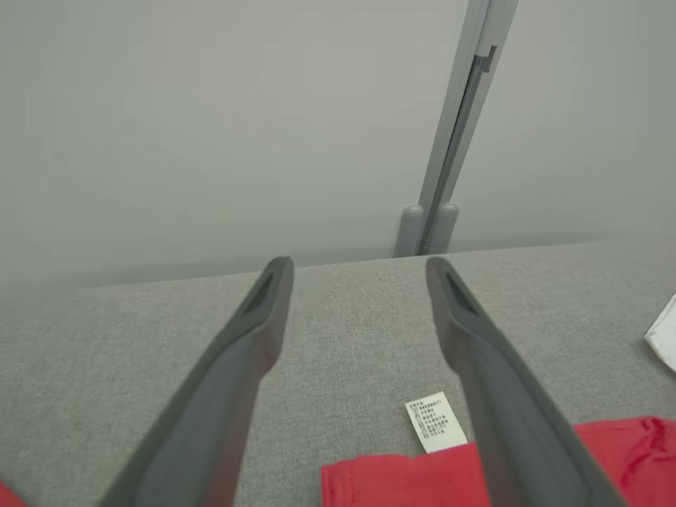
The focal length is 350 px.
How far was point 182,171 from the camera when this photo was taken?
1.627 feet

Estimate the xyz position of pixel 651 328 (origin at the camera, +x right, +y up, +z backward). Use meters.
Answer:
(0.265, -0.065, -0.264)

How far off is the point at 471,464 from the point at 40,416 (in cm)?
24.9

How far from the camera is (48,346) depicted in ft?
0.830

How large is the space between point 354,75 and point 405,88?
7.3 cm

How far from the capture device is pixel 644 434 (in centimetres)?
19.1

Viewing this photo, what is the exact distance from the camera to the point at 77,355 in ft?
0.807

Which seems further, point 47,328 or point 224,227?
point 224,227

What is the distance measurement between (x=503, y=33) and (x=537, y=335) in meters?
0.396

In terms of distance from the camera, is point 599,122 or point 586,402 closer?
point 586,402

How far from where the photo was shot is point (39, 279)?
590 mm

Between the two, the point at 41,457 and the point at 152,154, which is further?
the point at 152,154

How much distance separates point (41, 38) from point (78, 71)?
42mm

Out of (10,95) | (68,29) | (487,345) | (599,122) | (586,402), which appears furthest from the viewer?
(599,122)

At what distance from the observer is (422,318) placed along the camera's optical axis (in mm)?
273

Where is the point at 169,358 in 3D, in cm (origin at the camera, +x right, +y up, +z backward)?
(-11.3, -7.1, -24.3)

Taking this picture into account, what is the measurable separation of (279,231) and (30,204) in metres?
0.343

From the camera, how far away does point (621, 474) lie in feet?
0.581

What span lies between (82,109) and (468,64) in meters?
0.488

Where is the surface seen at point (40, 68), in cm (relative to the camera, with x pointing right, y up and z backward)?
(-32.9, 20.5, -38.9)

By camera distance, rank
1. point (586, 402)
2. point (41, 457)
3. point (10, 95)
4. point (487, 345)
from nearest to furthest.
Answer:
1. point (487, 345)
2. point (41, 457)
3. point (586, 402)
4. point (10, 95)

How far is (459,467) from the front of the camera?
0.180m

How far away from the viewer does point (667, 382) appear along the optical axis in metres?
0.228
